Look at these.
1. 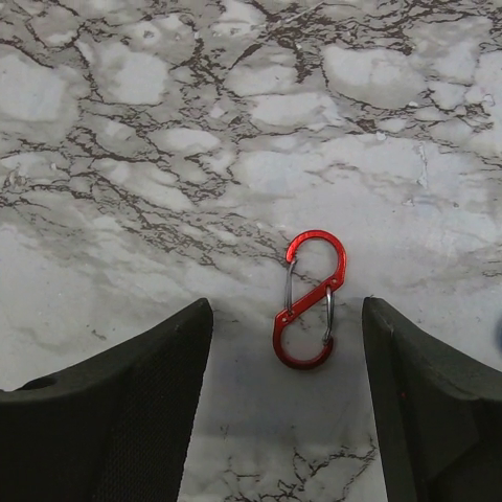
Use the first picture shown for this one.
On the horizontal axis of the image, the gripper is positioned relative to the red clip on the left.
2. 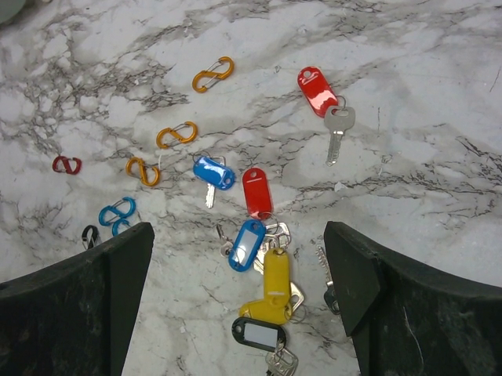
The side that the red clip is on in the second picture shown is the left.
